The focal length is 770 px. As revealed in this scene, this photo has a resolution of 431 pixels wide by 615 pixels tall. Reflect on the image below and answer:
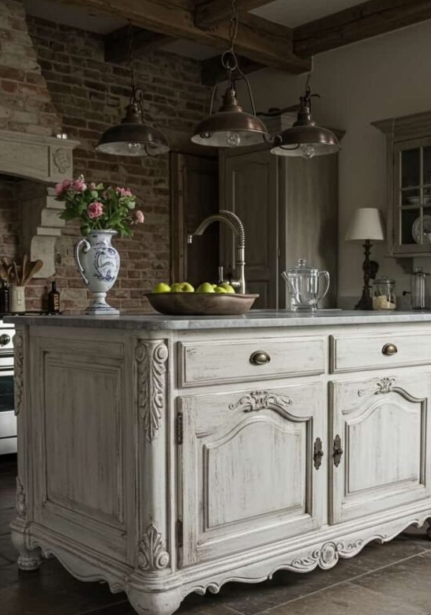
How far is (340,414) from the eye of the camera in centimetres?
277

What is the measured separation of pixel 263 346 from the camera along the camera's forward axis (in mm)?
2518

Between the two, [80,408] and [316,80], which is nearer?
[80,408]

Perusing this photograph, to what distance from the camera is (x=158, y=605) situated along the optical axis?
2220mm

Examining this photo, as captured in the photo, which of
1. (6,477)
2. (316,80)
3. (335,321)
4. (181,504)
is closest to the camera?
(181,504)

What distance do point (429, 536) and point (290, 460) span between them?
3.23ft

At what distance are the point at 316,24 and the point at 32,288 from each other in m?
2.90

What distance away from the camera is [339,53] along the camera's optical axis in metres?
6.03

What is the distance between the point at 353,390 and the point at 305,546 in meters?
0.59

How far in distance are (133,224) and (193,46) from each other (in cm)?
158

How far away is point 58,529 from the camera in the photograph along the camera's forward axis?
105 inches

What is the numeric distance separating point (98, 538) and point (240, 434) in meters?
0.57

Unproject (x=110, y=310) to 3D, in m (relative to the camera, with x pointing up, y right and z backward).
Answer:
(-0.01, -0.41, -3.03)

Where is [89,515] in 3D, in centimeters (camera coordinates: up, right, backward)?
(-69, -42, -253)

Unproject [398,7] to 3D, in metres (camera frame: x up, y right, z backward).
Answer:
(2.02, 1.23, -5.23)

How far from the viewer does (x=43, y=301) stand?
571 cm

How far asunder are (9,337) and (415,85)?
3289mm

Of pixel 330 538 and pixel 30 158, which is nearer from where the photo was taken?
pixel 330 538

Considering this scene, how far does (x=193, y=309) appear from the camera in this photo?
264 cm

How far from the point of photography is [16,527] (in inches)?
112

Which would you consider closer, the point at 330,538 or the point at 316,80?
the point at 330,538

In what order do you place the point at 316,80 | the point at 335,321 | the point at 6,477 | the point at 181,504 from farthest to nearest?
the point at 316,80 → the point at 6,477 → the point at 335,321 → the point at 181,504

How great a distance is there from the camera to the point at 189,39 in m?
5.59
